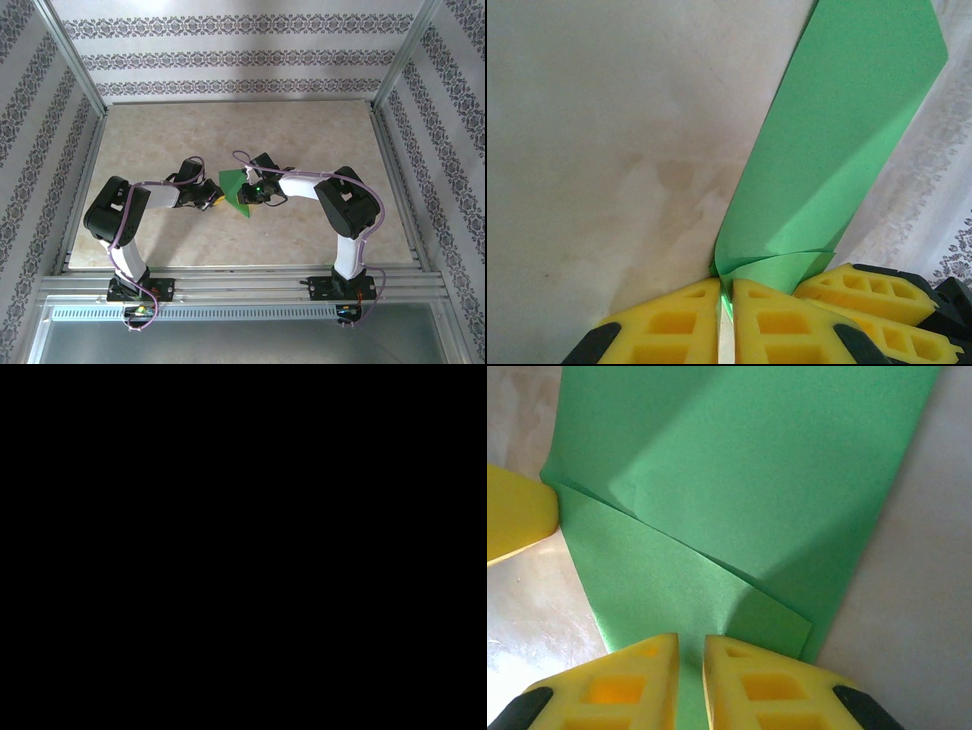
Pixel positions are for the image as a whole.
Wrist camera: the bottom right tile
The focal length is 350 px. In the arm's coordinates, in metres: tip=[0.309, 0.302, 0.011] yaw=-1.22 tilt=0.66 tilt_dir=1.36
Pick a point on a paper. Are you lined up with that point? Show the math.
Paper: at (766, 452)
Going straight down, the gripper lands at: (701, 648)
Offset right in the image ≈ 0.018 m
Offset up in the image ≈ 0.051 m
Image right, in the arm's axes = (cos(yaw), sin(yaw)) = (cos(-1.22), sin(-1.22)) = (0.344, -0.939)
Image up, in the arm's axes = (-sin(yaw), cos(yaw)) = (0.939, 0.344)
Move = offset right × image right + offset up × image up = 0.018 × (0.344, -0.939) + 0.051 × (0.939, 0.344) = (0.054, 0.001) m
Goal = tip + move = (0.309, 0.302) + (0.054, 0.001) = (0.363, 0.303) m
Distance to move = √(0.054² + 0.001²) = 0.054 m
Lined up (within 0.02 m)? 0.054 ≥ 0.02, so no
